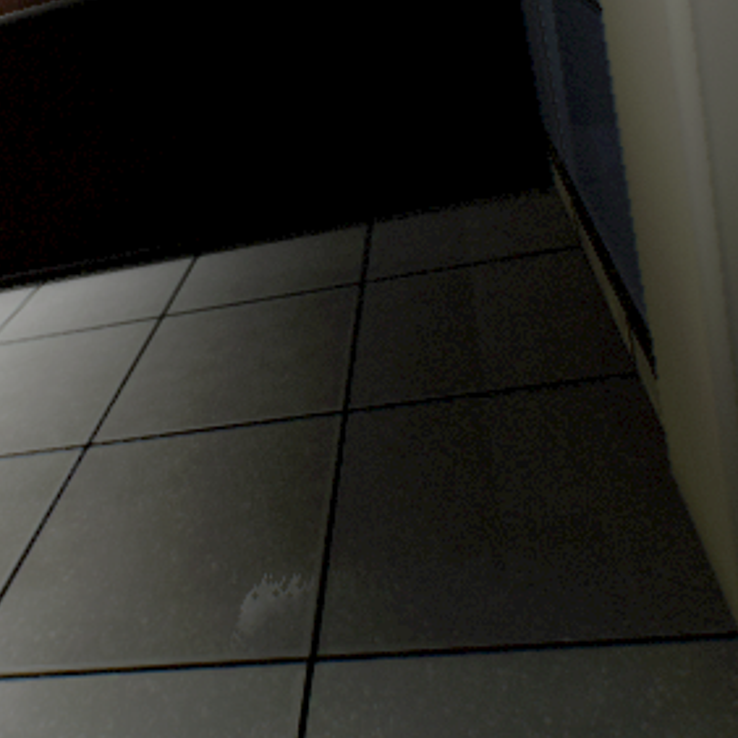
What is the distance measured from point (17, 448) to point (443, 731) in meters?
1.02

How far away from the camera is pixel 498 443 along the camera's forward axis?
1.37 metres

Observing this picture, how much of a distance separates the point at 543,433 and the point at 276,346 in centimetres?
62

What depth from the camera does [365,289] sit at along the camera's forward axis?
1910mm

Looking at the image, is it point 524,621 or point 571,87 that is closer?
point 524,621

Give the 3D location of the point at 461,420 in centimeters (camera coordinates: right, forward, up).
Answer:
(14, 143, -7)

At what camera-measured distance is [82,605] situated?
4.10 feet

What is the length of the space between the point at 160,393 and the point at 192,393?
75 millimetres

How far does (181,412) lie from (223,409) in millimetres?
89

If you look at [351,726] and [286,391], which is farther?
[286,391]

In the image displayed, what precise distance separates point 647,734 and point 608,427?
481mm

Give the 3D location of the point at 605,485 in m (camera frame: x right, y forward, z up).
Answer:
(0.31, 1.25, -0.14)

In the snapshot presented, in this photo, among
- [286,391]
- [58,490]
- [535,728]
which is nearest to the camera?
[535,728]

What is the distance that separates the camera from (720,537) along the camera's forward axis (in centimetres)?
100

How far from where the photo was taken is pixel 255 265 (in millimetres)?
2165

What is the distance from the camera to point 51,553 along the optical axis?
1.36 meters

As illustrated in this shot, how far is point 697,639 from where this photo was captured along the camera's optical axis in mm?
1032

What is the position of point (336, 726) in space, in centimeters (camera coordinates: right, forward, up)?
(-5, 102, -37)

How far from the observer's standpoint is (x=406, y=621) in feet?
3.68

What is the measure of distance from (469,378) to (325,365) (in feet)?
0.96

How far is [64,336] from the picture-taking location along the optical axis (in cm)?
205

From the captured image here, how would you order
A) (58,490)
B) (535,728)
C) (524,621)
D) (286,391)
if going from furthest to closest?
(286,391) > (58,490) > (524,621) > (535,728)

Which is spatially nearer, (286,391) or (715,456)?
(715,456)
